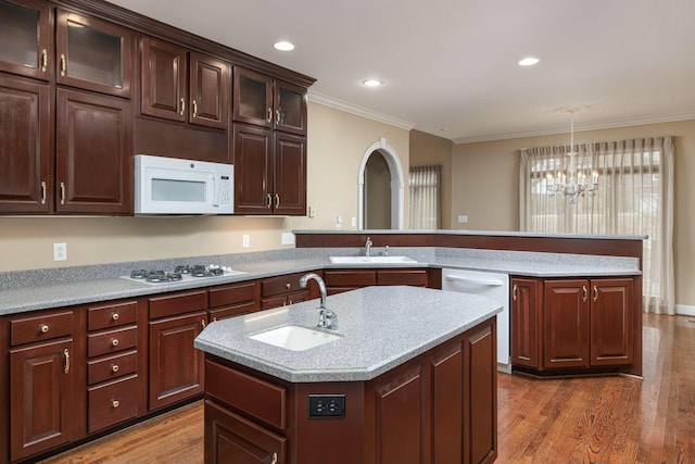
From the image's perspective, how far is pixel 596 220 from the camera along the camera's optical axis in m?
6.22

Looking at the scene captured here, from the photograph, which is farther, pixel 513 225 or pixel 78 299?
pixel 513 225

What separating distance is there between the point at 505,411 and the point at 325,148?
319cm

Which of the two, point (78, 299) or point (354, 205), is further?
point (354, 205)

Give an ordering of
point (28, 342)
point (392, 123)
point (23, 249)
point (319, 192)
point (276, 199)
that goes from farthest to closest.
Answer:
point (392, 123) → point (319, 192) → point (276, 199) → point (23, 249) → point (28, 342)

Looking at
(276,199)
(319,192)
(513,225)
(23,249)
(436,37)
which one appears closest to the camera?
(23,249)

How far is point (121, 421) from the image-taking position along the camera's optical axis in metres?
2.55

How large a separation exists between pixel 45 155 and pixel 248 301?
158cm

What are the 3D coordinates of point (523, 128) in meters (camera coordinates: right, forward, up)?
(2.69, 6.54, 1.57)

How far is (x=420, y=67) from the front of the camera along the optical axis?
3.78 m

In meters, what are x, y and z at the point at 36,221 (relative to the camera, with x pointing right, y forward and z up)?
(-1.95, 2.68, 0.07)

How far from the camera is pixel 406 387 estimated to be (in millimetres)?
1479

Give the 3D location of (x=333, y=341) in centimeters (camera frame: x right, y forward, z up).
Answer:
(-5, 155, -40)

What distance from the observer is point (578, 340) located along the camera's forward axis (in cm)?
347

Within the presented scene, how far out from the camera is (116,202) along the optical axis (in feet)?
9.00

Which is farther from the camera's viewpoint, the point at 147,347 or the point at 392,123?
the point at 392,123

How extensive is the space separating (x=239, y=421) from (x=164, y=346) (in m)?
1.53

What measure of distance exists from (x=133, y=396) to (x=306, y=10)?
2621 millimetres

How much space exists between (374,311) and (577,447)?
152cm

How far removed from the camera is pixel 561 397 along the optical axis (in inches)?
124

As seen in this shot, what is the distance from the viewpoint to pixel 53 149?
2.47 m

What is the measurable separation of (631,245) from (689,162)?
3.12 metres

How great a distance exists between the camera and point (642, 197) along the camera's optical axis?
589 cm
